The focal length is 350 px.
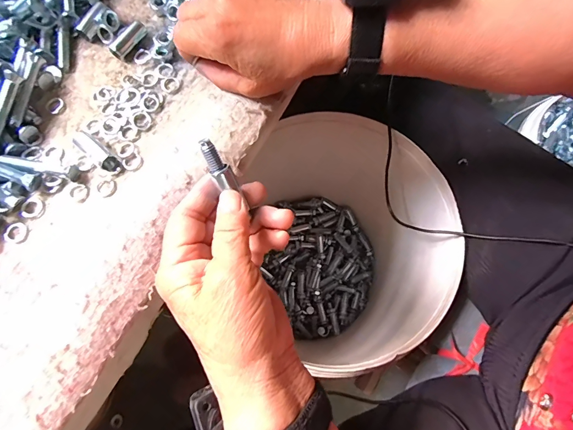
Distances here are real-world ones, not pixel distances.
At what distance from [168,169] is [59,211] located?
3.24 inches

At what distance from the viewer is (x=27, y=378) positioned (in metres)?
0.210

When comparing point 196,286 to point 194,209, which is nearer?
point 196,286

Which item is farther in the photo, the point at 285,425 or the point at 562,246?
the point at 562,246

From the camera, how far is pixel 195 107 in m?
0.276

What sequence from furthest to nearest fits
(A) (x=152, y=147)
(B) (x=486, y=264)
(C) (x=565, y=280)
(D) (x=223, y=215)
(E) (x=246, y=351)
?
(B) (x=486, y=264)
(C) (x=565, y=280)
(A) (x=152, y=147)
(D) (x=223, y=215)
(E) (x=246, y=351)

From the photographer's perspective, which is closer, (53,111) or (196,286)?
(196,286)

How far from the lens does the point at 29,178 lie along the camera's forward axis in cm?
24.4

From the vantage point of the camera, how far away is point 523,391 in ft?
0.938

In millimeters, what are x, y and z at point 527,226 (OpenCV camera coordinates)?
(259, 13, 372)

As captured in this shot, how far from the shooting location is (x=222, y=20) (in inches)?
8.82

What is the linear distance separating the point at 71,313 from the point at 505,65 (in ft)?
1.063

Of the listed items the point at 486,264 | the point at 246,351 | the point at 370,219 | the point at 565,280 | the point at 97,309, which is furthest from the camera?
the point at 370,219

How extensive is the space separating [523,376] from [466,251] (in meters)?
0.143

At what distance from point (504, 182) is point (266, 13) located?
332mm

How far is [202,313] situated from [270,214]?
0.074m

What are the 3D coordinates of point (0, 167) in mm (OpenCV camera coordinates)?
(-199, -33, 241)

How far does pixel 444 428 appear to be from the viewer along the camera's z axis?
0.302 m

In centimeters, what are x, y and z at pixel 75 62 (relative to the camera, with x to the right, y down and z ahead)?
(-17.5, -12.7, 28.8)

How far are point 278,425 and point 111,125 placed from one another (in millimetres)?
237

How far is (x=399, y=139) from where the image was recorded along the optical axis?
1.475 feet

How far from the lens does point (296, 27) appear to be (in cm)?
23.0

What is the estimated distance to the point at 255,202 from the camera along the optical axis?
0.223 m
